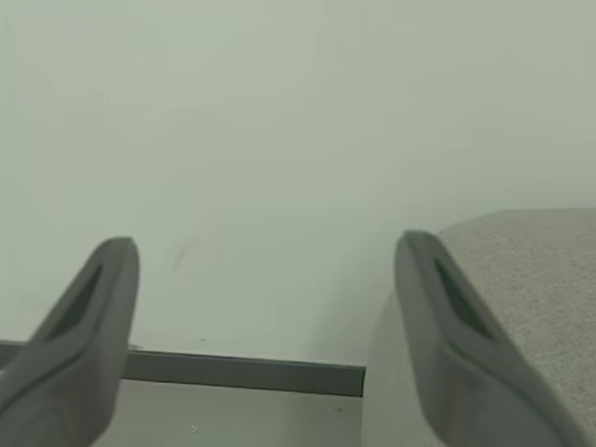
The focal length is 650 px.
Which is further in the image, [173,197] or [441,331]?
[173,197]

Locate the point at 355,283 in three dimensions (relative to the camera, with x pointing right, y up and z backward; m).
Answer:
(0.060, -0.062, -0.690)

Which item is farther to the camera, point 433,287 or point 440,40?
point 440,40

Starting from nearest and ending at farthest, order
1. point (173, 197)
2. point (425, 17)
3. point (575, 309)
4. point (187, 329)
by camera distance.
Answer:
point (575, 309) → point (425, 17) → point (173, 197) → point (187, 329)

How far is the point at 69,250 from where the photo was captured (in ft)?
2.229

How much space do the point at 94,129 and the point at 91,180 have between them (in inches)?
2.21

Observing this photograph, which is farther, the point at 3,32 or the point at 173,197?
the point at 173,197

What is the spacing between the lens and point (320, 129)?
601 millimetres

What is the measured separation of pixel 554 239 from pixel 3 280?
0.566 m

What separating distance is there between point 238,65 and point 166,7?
0.078 metres

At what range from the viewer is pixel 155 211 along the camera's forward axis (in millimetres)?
652

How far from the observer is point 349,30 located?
0.552 m

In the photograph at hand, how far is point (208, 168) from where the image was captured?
2.051 feet

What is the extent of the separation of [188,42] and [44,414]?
1.719 feet

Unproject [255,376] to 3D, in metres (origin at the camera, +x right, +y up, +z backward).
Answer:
(-0.049, -0.179, -0.762)

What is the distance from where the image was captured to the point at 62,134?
0.612 m

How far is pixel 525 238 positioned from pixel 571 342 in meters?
0.110

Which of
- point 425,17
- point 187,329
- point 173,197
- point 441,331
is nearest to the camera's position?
point 441,331

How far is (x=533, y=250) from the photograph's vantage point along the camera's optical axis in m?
0.432

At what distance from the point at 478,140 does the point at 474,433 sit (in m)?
0.548

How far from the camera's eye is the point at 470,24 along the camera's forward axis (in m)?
0.547

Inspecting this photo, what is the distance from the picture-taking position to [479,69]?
56.6 centimetres

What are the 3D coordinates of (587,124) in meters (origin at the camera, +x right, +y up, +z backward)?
(0.249, 0.086, -0.589)
